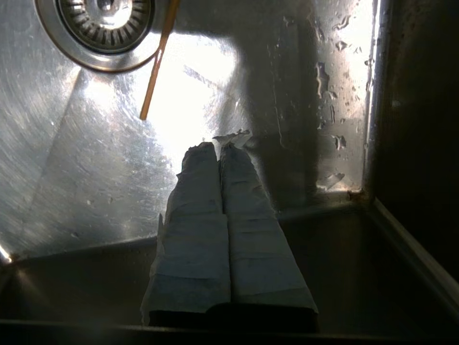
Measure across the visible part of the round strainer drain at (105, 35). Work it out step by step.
Physical size ≈ 10.2 cm
Endpoints: (49, 35), (159, 35)
Apparent size = 159 - 49 = 110 px
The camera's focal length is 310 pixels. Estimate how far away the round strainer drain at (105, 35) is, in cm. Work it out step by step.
Distance from the camera = focal length · physical size / apparent size = 310 · 10.2 / 110 = 28.7 cm
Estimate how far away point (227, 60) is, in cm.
29.4
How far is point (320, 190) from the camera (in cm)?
34.9
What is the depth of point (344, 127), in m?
0.317
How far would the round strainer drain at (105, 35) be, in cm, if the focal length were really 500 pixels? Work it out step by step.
Distance from the camera = focal length · physical size / apparent size = 500 · 10.2 / 110 = 46.4 cm
